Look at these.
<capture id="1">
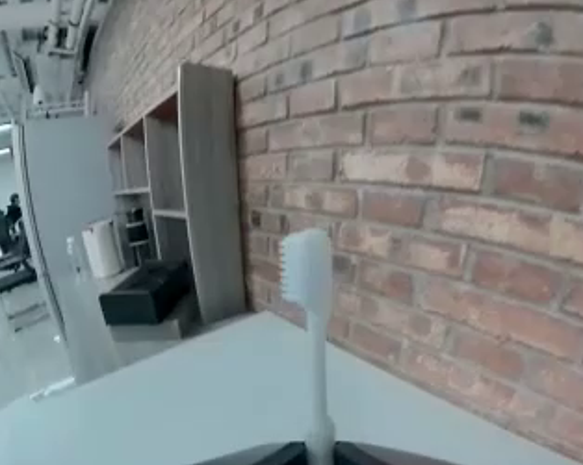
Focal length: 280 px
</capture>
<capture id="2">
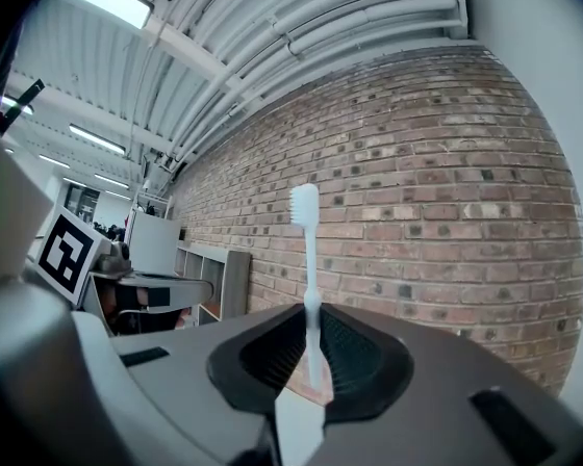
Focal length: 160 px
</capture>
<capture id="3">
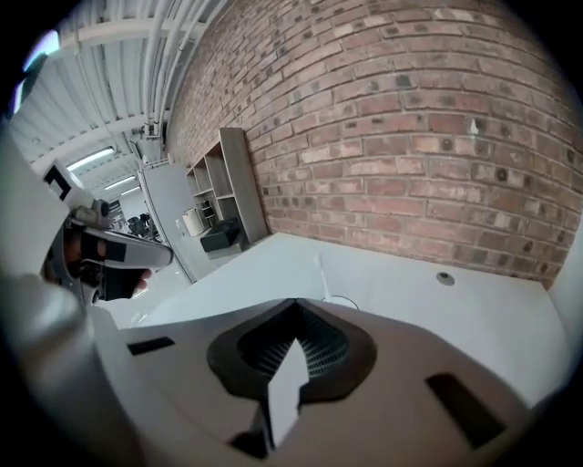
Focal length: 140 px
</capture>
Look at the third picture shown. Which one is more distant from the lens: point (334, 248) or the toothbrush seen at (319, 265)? Point (334, 248)
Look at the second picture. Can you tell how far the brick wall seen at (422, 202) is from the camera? 36.6 centimeters
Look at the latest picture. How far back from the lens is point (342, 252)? 48.0 centimeters
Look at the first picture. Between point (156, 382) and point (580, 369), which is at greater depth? Point (156, 382)
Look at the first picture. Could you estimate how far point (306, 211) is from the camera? 53.8 centimeters
